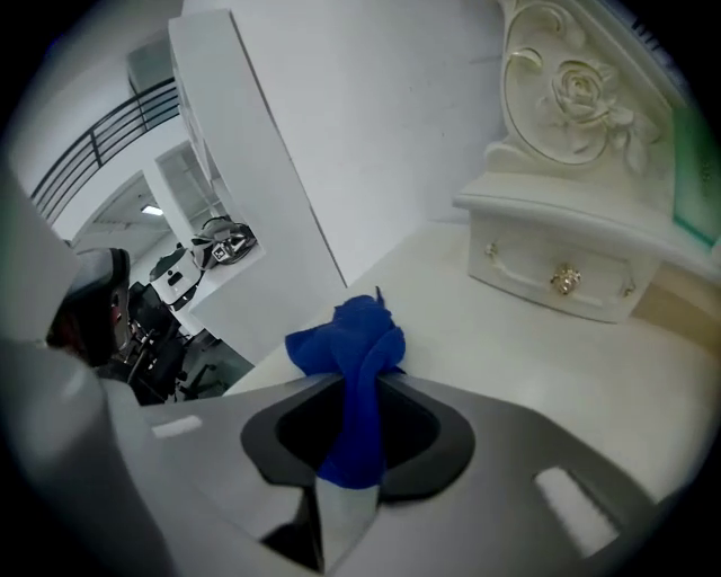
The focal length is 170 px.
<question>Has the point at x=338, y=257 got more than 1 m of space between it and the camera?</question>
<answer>No.</answer>
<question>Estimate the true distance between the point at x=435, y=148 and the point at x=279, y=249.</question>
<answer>Approx. 0.585 m.</answer>
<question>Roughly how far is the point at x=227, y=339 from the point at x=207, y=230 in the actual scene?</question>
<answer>Approx. 0.517 m.</answer>
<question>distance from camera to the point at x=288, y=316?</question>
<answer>Approx. 0.714 m.</answer>
